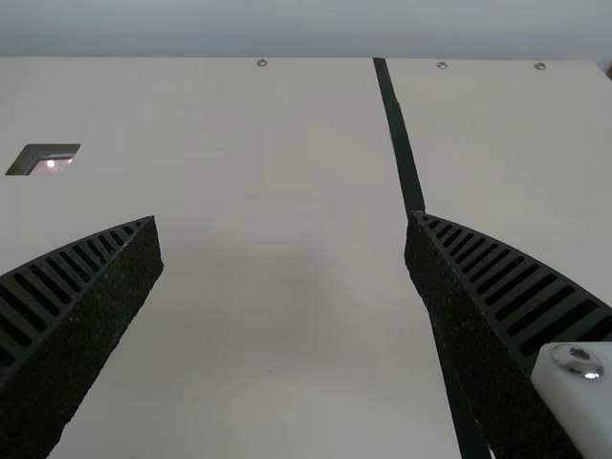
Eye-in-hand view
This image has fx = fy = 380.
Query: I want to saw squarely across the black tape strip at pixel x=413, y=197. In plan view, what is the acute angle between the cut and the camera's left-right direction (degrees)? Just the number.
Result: 0
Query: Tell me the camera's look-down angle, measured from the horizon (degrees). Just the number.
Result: 52
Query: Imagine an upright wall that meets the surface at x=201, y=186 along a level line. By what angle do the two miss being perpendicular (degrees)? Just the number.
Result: 0
